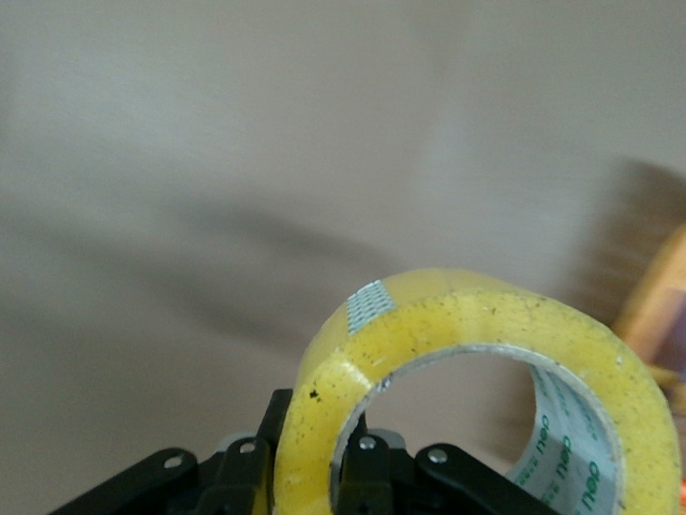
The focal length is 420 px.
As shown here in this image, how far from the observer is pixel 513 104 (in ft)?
1.154

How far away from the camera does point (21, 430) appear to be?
1.367ft

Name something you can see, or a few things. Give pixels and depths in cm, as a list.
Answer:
- tape (472, 376): 37.6 cm

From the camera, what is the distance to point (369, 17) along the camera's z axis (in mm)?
352

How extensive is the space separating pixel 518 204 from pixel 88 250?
1.313 feet

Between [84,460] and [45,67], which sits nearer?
[45,67]

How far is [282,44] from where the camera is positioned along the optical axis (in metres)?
0.360

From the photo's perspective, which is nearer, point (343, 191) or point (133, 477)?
point (133, 477)

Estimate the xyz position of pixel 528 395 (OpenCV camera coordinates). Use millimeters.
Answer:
(164, 121, 367)

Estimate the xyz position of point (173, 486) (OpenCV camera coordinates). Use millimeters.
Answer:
(-43, 57, 103)

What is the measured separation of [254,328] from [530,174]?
282mm

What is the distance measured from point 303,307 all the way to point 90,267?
210mm

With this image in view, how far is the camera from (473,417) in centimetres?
37.9

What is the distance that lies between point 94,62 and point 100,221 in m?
0.145

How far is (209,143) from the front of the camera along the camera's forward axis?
37.5 cm

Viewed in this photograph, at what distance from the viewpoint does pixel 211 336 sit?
0.392 metres

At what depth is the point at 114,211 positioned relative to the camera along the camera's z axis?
389mm

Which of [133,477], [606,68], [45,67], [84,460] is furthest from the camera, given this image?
[84,460]
